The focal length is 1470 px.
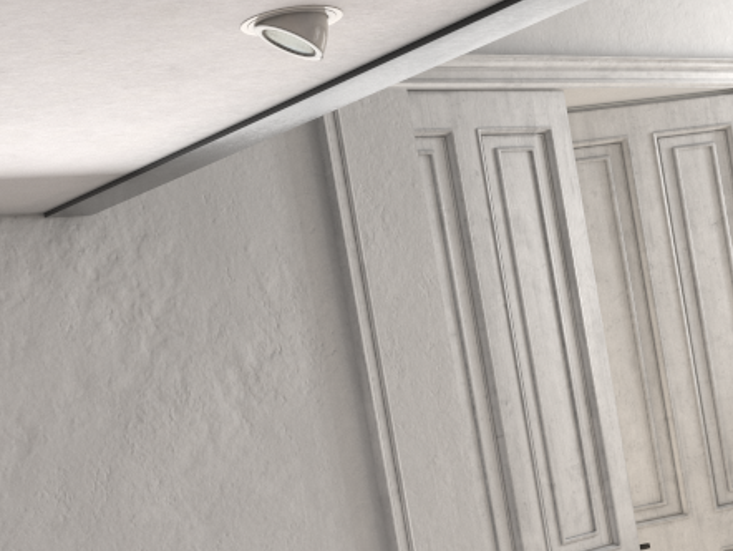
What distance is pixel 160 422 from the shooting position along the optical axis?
4.42 m

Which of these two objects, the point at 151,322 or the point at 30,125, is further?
the point at 151,322

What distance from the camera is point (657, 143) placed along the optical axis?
20.4ft

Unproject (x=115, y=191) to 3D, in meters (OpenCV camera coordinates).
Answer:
(-0.67, -0.22, 4.05)

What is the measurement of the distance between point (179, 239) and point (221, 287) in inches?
7.7

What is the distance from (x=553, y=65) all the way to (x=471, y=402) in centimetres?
134

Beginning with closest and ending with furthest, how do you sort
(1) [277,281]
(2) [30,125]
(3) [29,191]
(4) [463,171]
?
1. (2) [30,125]
2. (3) [29,191]
3. (1) [277,281]
4. (4) [463,171]

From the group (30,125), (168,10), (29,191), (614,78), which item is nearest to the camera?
(168,10)

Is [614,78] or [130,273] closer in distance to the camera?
[130,273]

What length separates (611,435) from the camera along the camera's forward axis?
18.2ft

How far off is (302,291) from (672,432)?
2.05 meters

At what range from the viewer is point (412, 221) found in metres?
5.12

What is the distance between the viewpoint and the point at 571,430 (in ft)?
17.9

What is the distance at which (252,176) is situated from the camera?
15.6 feet

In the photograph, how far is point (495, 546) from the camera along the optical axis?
16.9ft

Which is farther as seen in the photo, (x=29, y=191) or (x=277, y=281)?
(x=277, y=281)

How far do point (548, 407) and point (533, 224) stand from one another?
0.68 metres

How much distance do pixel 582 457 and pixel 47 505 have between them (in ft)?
7.01

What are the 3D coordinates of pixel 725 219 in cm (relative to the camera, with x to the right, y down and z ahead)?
(153, -24, 624)

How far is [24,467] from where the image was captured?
4156mm

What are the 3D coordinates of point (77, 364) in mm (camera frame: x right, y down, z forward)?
(-829, 259, 4304)

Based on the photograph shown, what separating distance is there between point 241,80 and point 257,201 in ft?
5.69

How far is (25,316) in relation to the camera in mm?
4240
